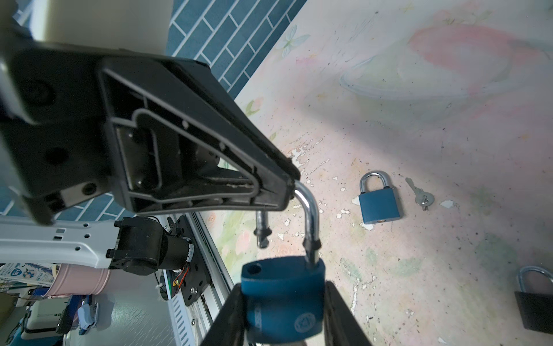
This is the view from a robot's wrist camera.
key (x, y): <420, 195>
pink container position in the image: <78, 282>
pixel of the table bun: Not in this picture.
